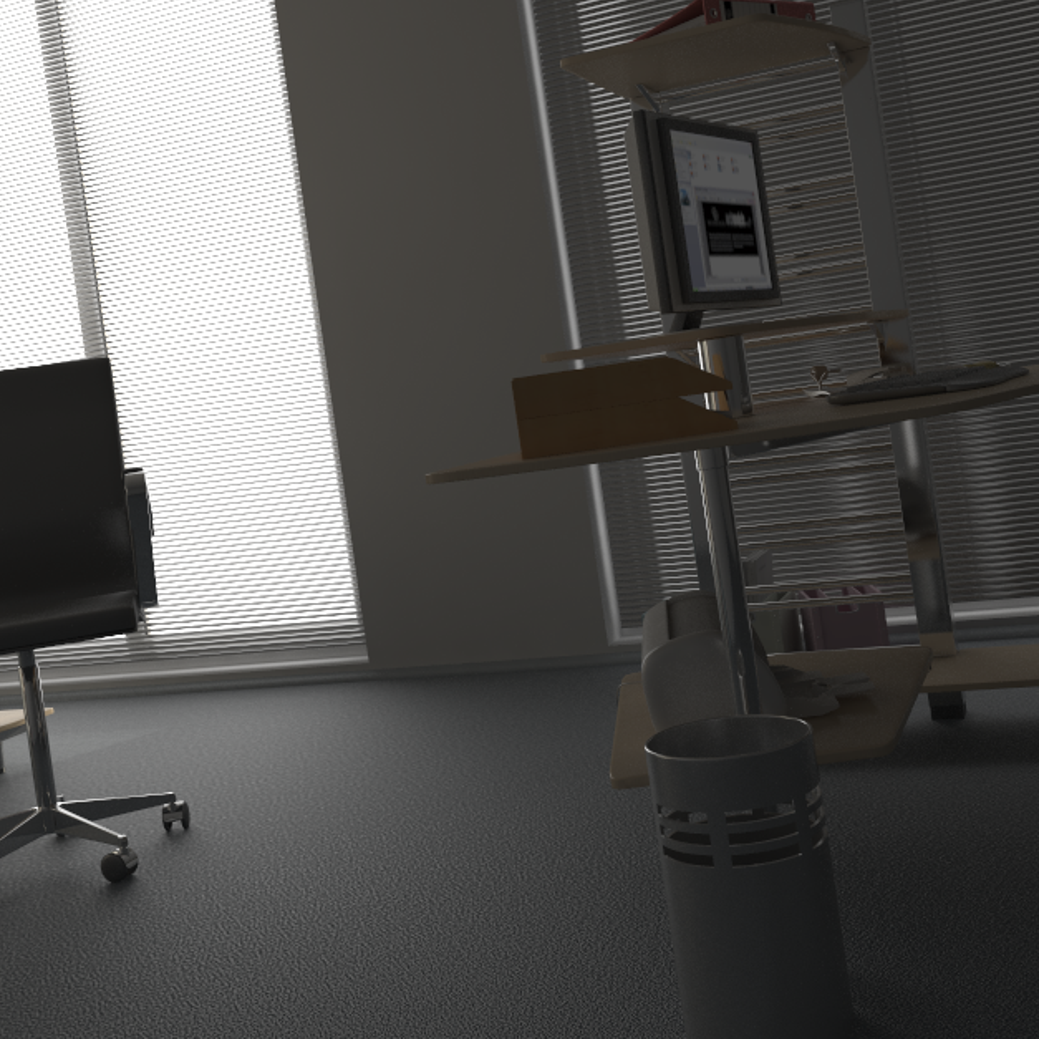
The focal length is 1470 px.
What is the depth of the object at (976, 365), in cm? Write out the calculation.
Edge pixels: (951, 368), (998, 362)
Actual size ≈ 9.8 cm
Size in the image = √((998 - 951)² + (368 - 362)²) = 47 px
Depth = focal length · actual size / size in the image = 1470 · 9.8 / 47 = 306.5 cm
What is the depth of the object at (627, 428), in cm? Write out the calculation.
Edge pixels: (519, 442), (727, 414)
Actual size ≈ 31.3 cm
Size in the image = √((727 - 519)² + (442 - 414)²) = 210 px
Depth = focal length · actual size / size in the image = 1470 · 31.3 / 210 = 219.1 cm
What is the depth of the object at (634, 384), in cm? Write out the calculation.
Edge pixels: (514, 404), (723, 378)
Actual size ≈ 31.5 cm
Size in the image = √((723 - 514)² + (404 - 378)²) = 211 px
Depth = focal length · actual size / size in the image = 1470 · 31.5 / 211 = 219.5 cm
